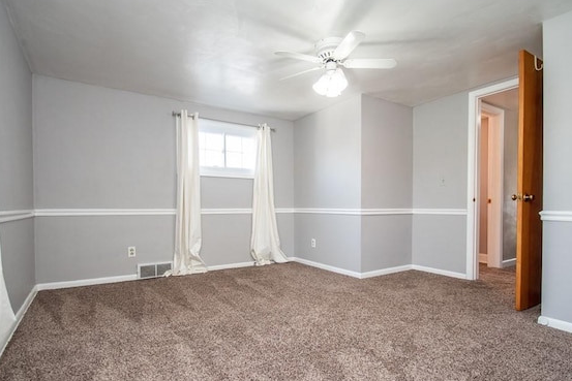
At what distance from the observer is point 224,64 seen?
8.99 feet

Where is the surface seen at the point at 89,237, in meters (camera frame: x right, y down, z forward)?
(-2.09, 0.51, 3.15)

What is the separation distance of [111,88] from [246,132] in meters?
1.67

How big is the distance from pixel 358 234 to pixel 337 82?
5.84 ft

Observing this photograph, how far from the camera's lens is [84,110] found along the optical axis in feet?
10.5

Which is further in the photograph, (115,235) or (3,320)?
(115,235)

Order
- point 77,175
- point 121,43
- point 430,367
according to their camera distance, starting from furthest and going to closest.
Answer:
point 77,175 → point 121,43 → point 430,367

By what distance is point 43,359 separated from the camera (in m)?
1.54

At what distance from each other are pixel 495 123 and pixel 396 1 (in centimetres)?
302

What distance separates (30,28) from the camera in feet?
7.14

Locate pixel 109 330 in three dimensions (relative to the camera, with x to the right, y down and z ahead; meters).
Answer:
(-1.15, 0.92, 1.91)

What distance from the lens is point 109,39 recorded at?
233 centimetres

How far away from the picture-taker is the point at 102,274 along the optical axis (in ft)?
10.4

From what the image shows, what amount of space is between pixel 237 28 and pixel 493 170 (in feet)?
12.4

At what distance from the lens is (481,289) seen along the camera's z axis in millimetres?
2823

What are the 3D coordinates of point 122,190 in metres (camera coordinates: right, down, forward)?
(-1.84, 0.00, 3.36)

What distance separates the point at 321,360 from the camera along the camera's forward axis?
1518mm

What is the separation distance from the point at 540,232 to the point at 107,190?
4135mm

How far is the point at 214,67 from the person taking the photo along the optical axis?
9.20ft

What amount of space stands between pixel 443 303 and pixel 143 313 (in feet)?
7.93

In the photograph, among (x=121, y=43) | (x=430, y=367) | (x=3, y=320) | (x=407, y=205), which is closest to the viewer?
(x=3, y=320)

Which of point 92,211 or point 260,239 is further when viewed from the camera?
point 260,239

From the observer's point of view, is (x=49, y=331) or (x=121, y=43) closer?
(x=49, y=331)
